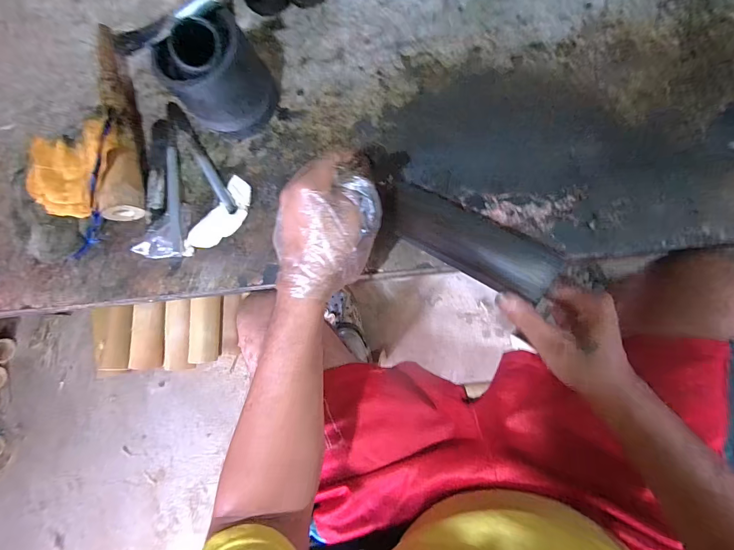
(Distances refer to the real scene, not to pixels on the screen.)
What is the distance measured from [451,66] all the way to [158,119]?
1.298 ft

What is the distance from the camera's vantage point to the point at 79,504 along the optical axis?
96.3cm

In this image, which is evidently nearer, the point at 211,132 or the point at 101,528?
the point at 211,132

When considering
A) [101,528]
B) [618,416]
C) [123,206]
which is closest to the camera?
[618,416]

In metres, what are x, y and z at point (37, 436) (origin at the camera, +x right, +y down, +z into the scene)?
(-0.975, 0.477, 1.035)

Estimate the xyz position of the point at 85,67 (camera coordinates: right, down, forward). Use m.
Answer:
(-0.428, -0.317, 0.533)

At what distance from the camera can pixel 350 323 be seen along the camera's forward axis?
859mm

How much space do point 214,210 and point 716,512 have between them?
1.809 ft

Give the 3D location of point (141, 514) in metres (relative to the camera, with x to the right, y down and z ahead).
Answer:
(-0.632, 0.670, 0.980)

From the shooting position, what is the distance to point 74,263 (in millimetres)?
473

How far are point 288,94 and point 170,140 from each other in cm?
17.0

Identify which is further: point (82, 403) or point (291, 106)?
point (82, 403)

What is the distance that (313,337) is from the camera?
312mm

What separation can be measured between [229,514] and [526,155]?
0.460 meters

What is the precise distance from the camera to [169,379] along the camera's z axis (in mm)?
1014

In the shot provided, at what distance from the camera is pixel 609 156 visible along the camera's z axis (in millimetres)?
385

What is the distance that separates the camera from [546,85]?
1.330ft

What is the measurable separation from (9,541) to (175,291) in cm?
122.8

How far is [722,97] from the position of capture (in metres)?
0.372

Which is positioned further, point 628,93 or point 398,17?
point 398,17

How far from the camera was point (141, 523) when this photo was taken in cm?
98.0

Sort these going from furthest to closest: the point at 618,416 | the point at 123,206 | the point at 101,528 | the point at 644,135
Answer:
1. the point at 101,528
2. the point at 123,206
3. the point at 644,135
4. the point at 618,416

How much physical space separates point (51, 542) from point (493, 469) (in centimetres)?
128.0
